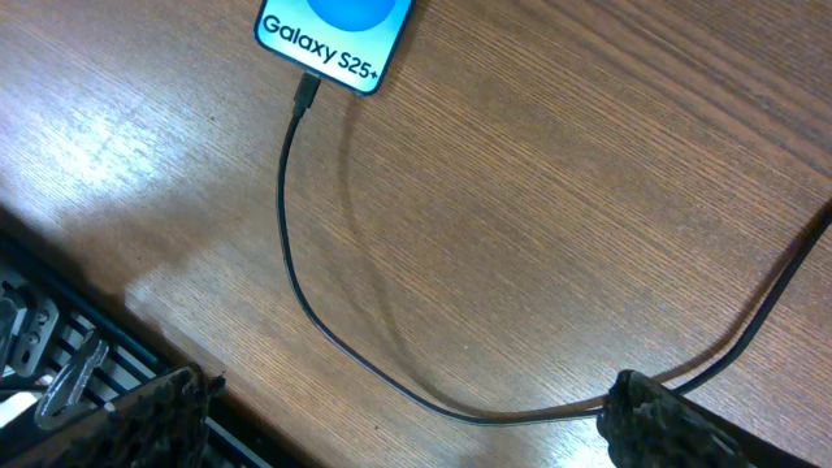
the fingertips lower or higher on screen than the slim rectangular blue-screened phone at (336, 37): Lower
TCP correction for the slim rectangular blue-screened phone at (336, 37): Left: 4.5 centimeters / up: 7.3 centimeters
